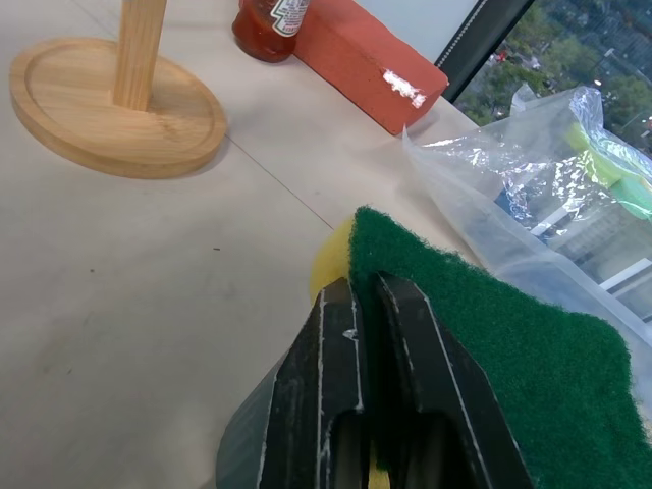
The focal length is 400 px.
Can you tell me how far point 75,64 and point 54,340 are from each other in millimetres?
176

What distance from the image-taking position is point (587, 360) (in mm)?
120

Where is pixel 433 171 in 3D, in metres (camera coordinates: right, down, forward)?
(0.092, -0.060, 0.329)

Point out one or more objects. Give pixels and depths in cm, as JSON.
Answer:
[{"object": "sponge", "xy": [489, 316], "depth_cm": 11.1}]

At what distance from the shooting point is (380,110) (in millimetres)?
410

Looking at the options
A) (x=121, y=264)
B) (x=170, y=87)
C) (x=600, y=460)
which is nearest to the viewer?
(x=600, y=460)

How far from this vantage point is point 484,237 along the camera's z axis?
32.4 centimetres

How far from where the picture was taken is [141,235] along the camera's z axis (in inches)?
8.35

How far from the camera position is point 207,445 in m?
0.166

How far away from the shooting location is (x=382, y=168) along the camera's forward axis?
375 mm

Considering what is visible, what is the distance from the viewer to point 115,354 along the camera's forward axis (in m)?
0.171

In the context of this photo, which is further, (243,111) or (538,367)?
(243,111)

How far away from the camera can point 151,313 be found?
0.188 meters

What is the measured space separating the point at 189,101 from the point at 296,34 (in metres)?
0.163

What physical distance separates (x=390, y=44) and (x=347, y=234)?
404 millimetres

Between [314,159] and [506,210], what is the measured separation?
158mm

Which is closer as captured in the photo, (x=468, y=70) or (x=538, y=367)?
(x=538, y=367)

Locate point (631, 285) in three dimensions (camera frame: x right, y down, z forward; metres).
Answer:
(0.231, 0.030, 0.296)
